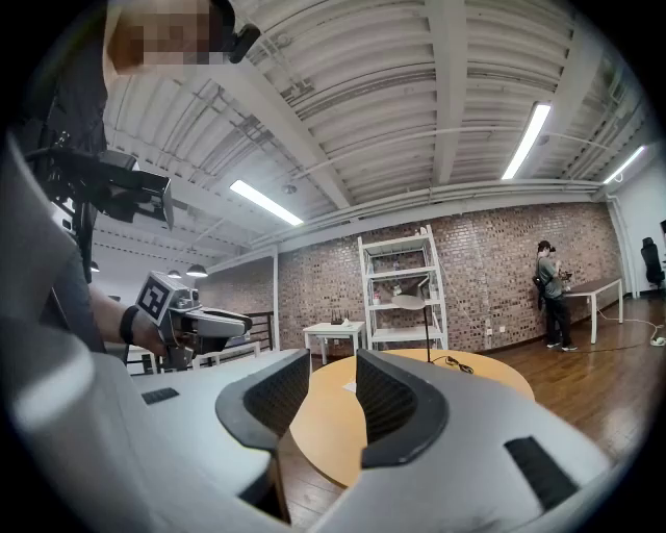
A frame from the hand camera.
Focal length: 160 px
**Question:** Which of these two is further from the camera: the spot at pixel (427, 287), the spot at pixel (206, 289)? Reply in plain English.
**Answer:** Probably the spot at pixel (206, 289).

**Question:** Which of these two is further from the camera: the spot at pixel (376, 316), the spot at pixel (295, 250)? Reply in plain English.
**Answer:** Probably the spot at pixel (295, 250).

**Question:** Which of these two is further from the camera: the spot at pixel (374, 220), the spot at pixel (441, 135)? Reply in plain English.
**Answer:** Probably the spot at pixel (374, 220).

**Question:** how far the spot at pixel (441, 135) from the spot at pixel (295, 250)
[meters] Reply in plain English.
**Answer:** The distance is about 3.28 m.

**Question:** What is the Euclidean distance between the spot at pixel (427, 287) and the spot at pixel (206, 289)? [meters] Reply in plain English.
**Answer:** It's about 6.75 m.

**Question:** The spot at pixel (339, 325) is how far from the camera? [meters] Reply in plain English.
**Answer:** It's roughly 2.29 m from the lens.

